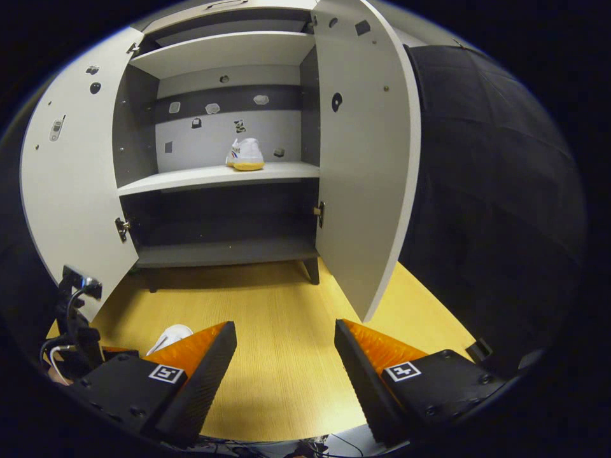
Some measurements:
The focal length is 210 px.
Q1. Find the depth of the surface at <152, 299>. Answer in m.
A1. 0.398 metres.

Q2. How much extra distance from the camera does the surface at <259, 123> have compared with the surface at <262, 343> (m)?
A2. 0.207 metres.

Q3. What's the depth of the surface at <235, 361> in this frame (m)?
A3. 0.288 metres.

